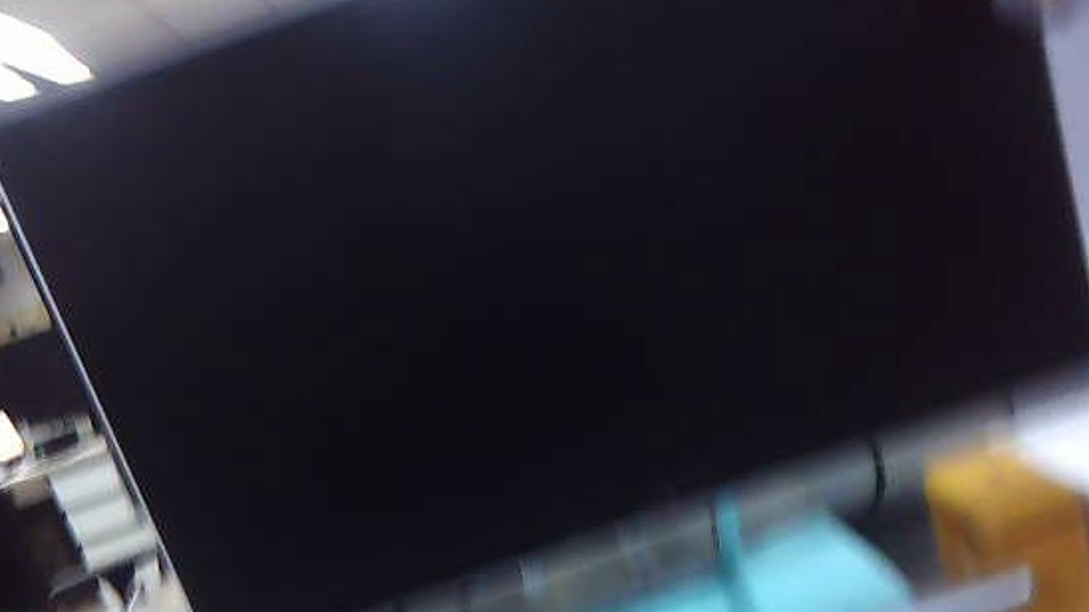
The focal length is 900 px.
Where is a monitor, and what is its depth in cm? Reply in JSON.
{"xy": [537, 293], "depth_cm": 47.5}
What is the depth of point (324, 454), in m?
0.487
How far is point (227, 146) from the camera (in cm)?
45.3
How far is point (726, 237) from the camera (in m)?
0.473
